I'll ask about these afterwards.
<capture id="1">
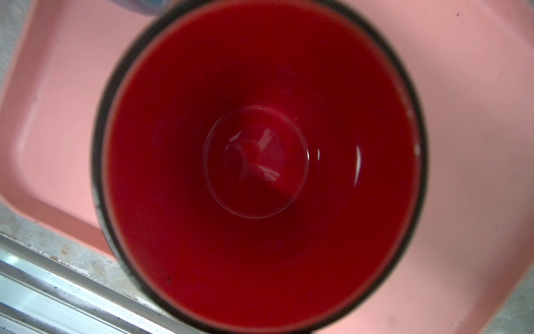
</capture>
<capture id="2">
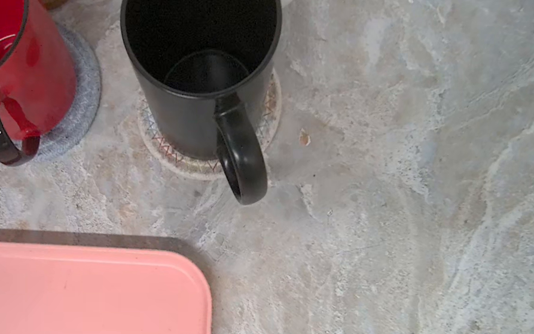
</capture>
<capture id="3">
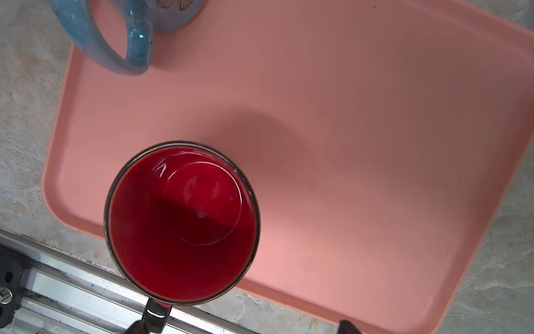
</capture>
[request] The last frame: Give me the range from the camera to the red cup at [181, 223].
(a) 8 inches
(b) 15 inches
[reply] (a)
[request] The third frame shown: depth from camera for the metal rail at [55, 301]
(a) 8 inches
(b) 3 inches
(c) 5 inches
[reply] (a)
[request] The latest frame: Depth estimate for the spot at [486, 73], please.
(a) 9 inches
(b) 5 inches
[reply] (a)
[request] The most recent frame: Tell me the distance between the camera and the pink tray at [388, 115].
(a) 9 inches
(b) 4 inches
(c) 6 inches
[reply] (a)
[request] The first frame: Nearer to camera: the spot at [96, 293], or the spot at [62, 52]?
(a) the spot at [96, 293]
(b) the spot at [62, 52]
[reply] (b)
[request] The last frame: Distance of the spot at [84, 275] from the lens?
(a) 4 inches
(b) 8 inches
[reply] (b)
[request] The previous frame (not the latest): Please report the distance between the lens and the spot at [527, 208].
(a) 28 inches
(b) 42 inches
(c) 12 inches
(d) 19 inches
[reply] (c)
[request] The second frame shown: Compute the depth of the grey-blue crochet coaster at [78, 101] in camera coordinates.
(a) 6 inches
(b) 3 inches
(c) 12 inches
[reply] (c)
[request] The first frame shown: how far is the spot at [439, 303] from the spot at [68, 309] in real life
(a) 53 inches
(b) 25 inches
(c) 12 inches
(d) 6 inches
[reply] (c)
